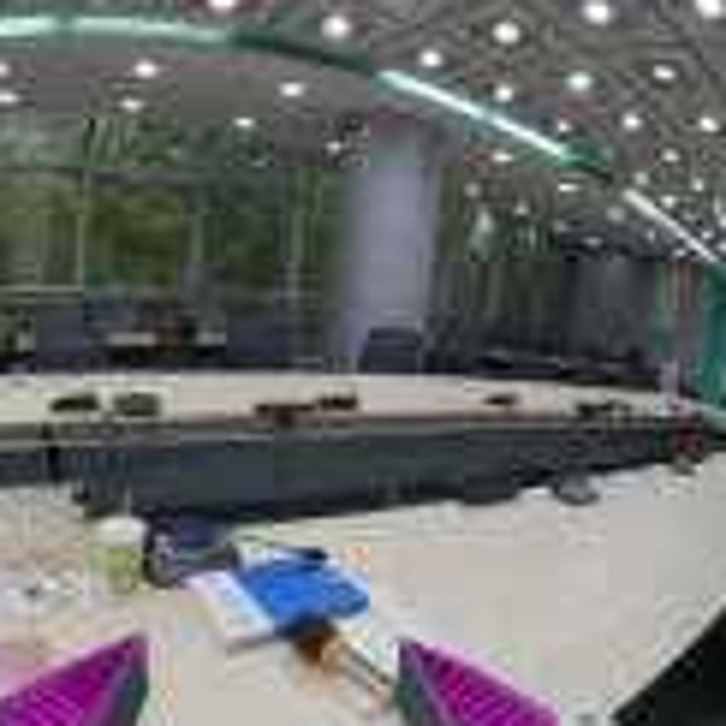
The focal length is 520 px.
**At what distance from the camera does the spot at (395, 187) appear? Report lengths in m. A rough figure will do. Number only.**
4.6

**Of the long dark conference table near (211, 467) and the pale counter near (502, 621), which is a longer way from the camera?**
long dark conference table

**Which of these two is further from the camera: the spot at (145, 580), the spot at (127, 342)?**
spot at (127, 342)

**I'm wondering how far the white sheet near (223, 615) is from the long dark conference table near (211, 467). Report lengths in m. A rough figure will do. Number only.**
1.8

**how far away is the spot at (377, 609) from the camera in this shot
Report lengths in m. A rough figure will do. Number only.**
0.9

